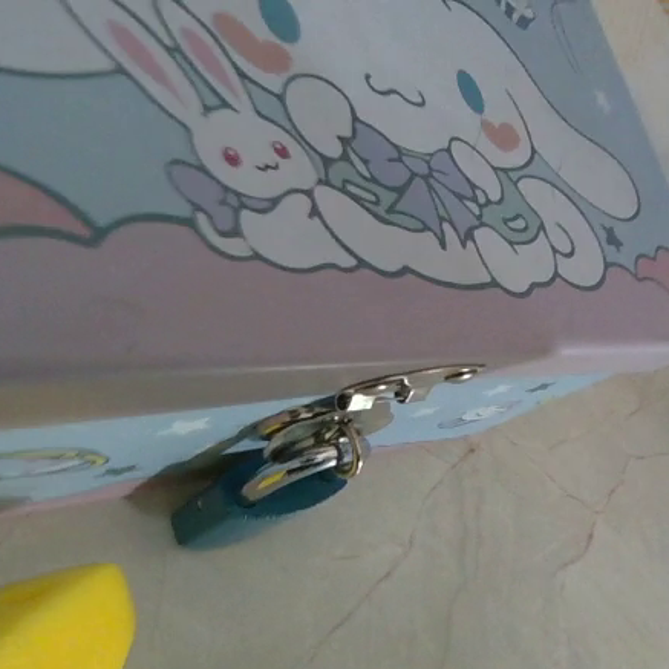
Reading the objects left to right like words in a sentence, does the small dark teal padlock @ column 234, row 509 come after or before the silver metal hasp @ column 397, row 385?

before

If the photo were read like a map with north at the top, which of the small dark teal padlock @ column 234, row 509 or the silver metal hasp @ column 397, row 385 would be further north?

the silver metal hasp

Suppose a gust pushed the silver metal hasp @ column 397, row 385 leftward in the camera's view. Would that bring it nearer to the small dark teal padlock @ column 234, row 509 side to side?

yes

